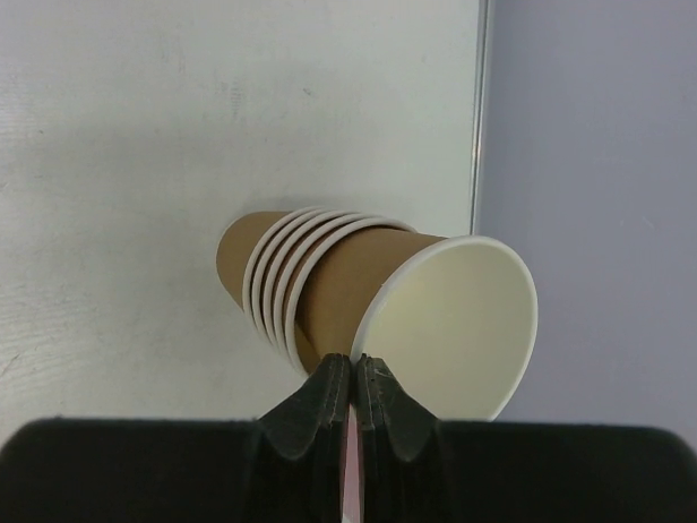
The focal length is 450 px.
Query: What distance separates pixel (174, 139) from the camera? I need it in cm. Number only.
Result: 27.7
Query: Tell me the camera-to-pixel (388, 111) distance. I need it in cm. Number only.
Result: 36.7
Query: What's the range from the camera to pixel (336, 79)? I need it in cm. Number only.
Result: 33.3
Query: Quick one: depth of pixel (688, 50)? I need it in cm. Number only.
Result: 33.1
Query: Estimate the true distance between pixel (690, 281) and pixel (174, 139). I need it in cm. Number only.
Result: 40.5
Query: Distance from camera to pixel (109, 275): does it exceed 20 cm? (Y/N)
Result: Y.
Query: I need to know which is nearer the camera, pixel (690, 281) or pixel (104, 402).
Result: pixel (104, 402)
